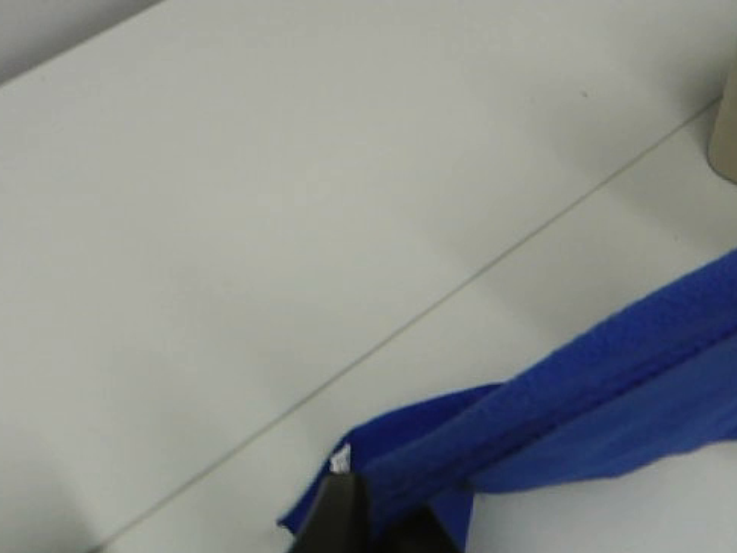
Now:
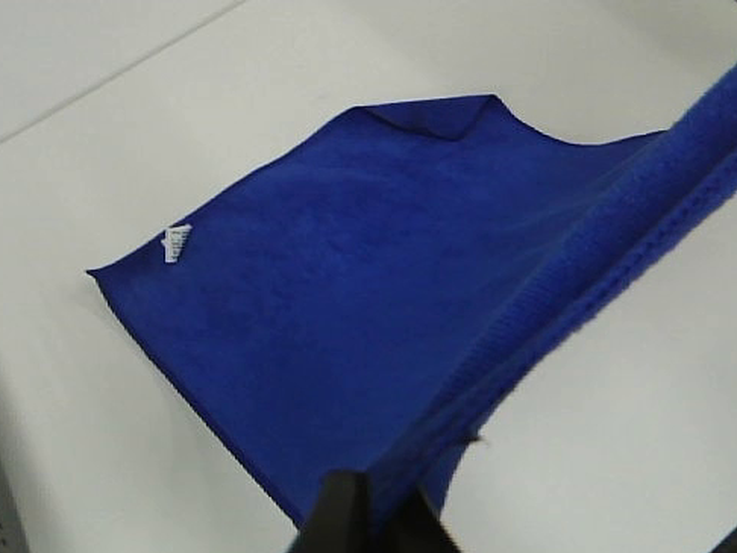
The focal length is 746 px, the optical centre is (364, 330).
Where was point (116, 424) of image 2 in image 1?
out of view
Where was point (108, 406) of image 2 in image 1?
out of view
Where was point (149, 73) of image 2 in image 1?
[326, 406]
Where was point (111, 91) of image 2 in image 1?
[290, 429]
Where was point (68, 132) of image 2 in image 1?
[251, 479]
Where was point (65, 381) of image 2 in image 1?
out of view
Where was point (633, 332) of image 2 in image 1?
out of view
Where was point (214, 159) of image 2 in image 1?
hidden
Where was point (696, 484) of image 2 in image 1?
out of view
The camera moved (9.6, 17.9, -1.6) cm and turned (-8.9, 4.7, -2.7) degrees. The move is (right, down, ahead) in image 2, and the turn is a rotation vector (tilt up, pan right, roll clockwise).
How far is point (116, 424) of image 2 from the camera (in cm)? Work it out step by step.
Same point in image 1: out of view, so can't triangulate
Estimated depth ≈ 51.0 cm
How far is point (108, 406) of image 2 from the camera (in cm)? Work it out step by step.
Same point in image 1: out of view, so can't triangulate
Estimated depth ≈ 51.5 cm
